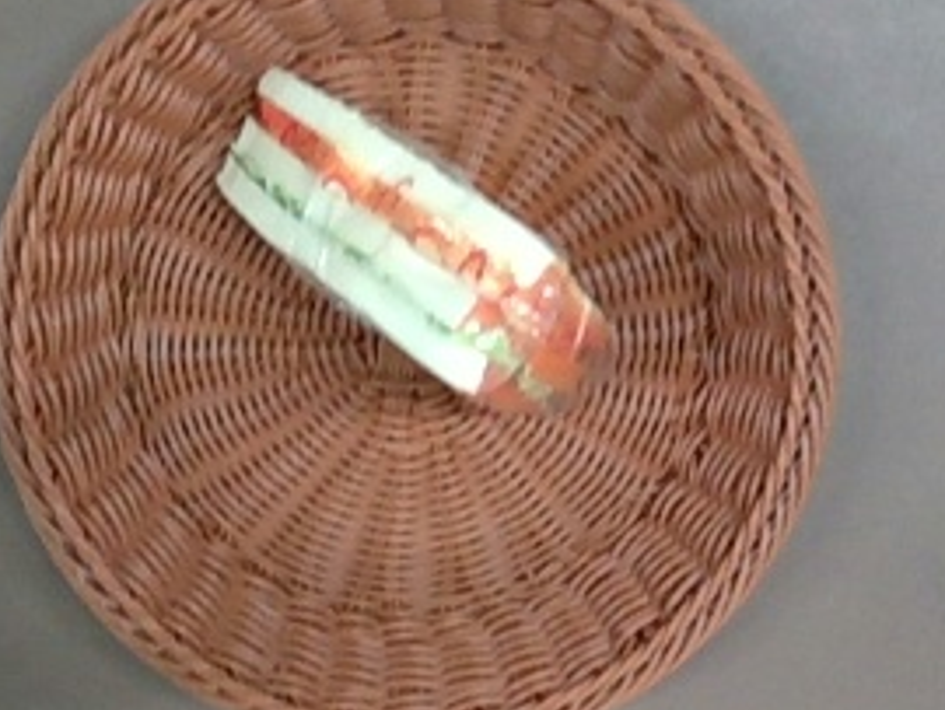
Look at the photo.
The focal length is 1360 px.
Real-world size check: is the basket at pixel (337, 491) or the sandwich larger?
basket
To move the basket at pixel (337, 491) onto the spot where the sandwich at pixel (414, 246) is, which way and how far in camera left/right, up/down and forward/back? (in centimetres) Roughly is fine. Count left and down and forward as positive.
(-3, -8, -11)
